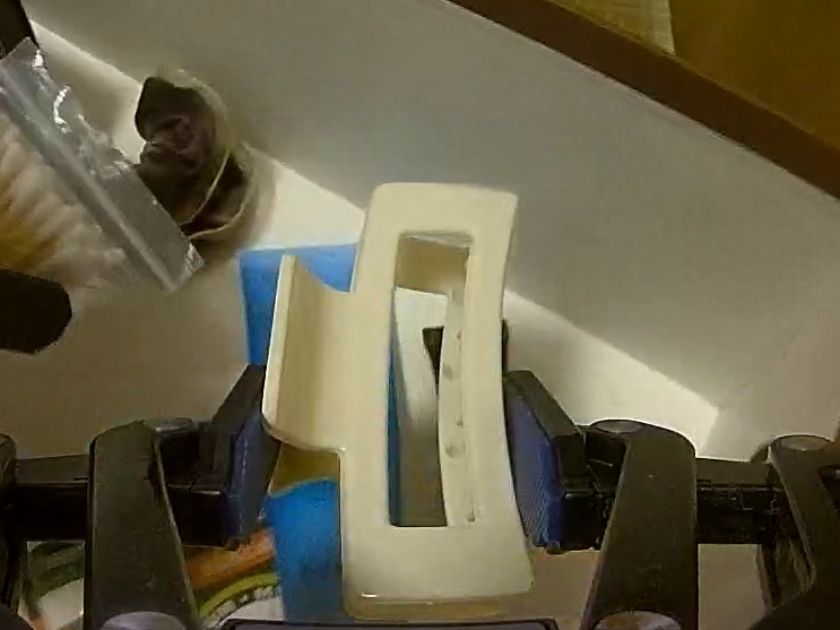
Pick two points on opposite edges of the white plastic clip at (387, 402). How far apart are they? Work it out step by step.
Real size ≈ 3.8 cm
Endpoints: (263, 408), (500, 397)
Size in the image = √((500 − 263)² + (408 − 397)²) = 237 px
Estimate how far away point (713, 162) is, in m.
0.167
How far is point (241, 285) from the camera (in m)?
0.259
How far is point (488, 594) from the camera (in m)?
0.113
